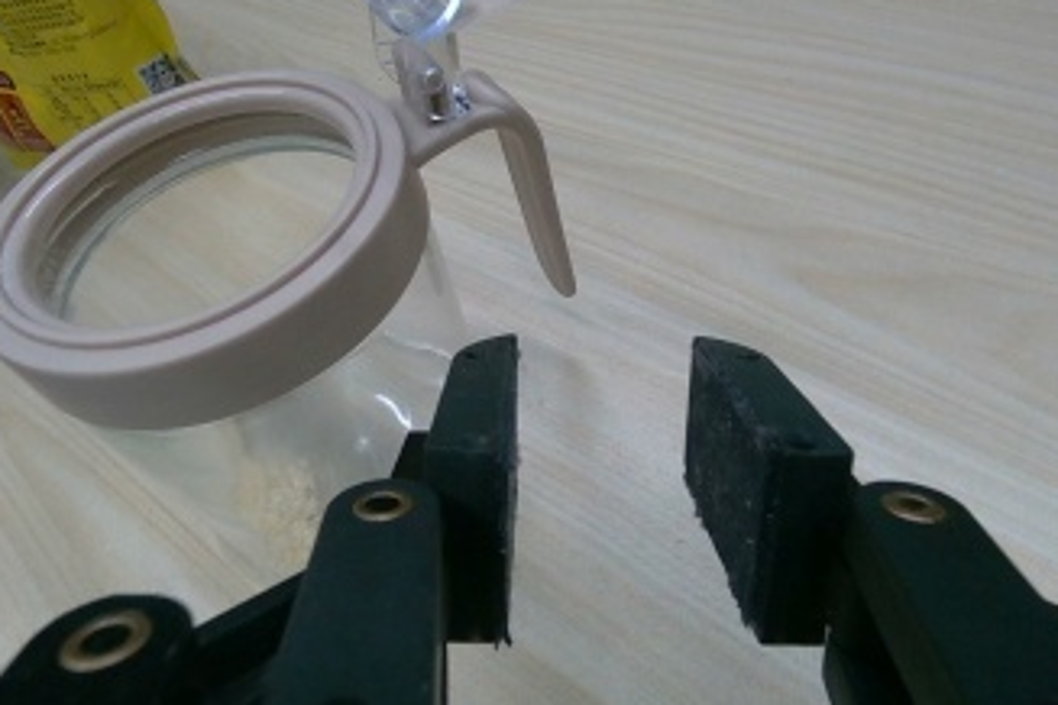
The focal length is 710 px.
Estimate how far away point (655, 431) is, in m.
0.190
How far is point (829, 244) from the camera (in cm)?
22.3
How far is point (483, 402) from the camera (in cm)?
8.6
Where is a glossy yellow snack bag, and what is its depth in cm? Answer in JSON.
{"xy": [46, 33], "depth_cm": 23.7}
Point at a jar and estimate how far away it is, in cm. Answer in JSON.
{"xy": [244, 341], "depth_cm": 10.4}
